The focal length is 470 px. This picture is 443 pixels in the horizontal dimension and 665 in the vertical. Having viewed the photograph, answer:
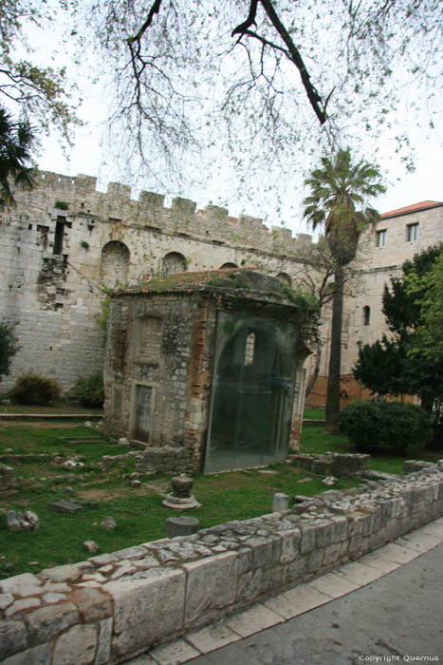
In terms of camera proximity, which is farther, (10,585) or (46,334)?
(46,334)

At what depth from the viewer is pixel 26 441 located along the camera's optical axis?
1291 centimetres

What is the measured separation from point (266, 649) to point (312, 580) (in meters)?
1.49

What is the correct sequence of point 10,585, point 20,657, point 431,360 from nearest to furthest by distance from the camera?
point 20,657
point 10,585
point 431,360

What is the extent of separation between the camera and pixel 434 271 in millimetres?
15469

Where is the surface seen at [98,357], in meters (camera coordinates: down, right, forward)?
(1.10, -5.42, 20.77)

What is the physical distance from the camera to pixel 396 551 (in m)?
6.43

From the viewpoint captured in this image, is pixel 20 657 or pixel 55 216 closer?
pixel 20 657

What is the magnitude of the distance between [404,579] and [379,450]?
11.8 metres

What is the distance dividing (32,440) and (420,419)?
39.6 feet

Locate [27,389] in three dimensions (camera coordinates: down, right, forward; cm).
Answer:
(217, -745, 1820)

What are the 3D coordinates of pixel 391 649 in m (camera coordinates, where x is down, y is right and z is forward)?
(2.70, 1.45, 4.03)

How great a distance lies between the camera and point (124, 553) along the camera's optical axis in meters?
4.22

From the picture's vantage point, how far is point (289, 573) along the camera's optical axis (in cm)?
491

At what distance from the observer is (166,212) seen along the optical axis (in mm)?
22672

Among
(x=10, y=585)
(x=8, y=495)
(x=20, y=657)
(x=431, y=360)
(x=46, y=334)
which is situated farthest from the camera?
(x=46, y=334)

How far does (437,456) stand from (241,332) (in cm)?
919

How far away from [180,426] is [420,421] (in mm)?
8554

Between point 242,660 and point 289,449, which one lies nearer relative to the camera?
point 242,660

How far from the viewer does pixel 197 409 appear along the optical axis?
1142 centimetres

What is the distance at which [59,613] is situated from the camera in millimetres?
3096

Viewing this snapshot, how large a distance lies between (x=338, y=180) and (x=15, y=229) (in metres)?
13.1

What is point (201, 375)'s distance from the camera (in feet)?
37.7
